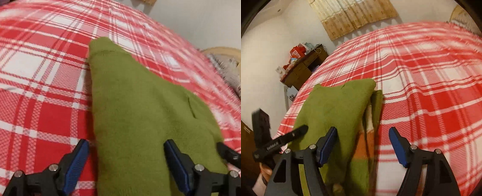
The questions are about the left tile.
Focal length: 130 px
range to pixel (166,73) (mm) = 301
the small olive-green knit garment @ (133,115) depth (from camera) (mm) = 107
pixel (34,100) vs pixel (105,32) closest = pixel (34,100)
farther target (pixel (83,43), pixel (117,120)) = pixel (83,43)
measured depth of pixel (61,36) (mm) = 193
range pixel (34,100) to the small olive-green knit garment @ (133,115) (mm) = 93
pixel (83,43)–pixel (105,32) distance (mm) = 107
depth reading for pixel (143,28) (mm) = 499
